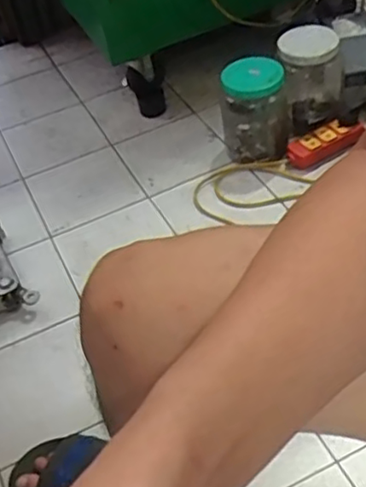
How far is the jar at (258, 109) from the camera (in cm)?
121.1
